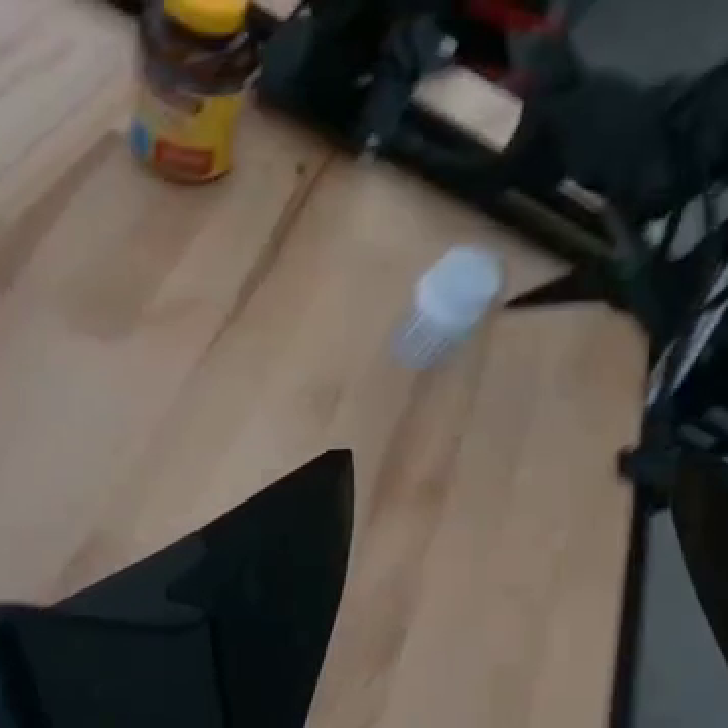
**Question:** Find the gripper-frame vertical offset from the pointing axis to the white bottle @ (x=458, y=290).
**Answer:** down 40 mm

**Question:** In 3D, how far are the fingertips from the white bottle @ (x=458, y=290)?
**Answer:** 321 mm

